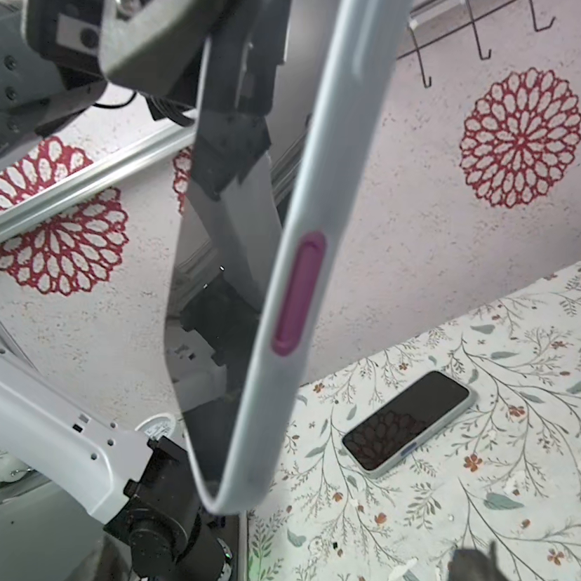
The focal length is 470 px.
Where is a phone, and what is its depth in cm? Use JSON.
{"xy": [434, 399], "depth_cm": 54.9}
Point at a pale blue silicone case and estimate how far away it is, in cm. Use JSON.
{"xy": [294, 311], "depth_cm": 8.9}
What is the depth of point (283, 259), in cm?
8.6
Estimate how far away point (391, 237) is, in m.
0.70
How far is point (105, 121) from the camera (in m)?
0.60
